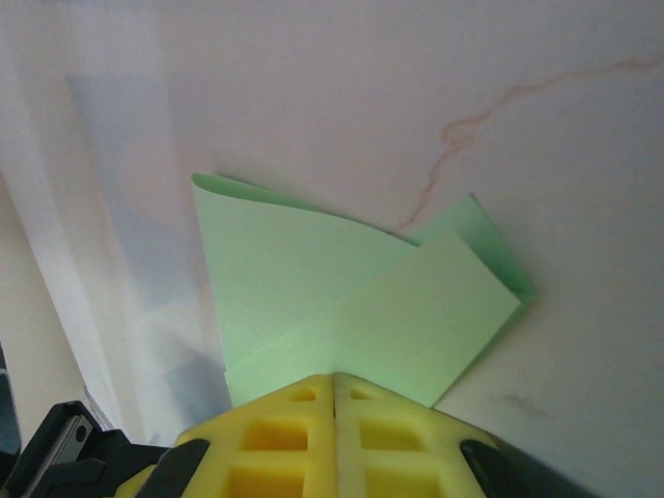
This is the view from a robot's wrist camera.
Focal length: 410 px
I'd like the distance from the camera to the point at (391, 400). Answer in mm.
Approximately 77 millimetres.
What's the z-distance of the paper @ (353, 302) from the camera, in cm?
Approximately 8.1 centimetres.
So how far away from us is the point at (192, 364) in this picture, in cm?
Approximately 17.4 centimetres.
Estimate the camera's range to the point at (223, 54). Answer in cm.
Approximately 8.7 centimetres.
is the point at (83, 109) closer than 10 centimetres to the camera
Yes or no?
No.
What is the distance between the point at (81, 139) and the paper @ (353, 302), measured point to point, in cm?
Approximately 18.1 centimetres.
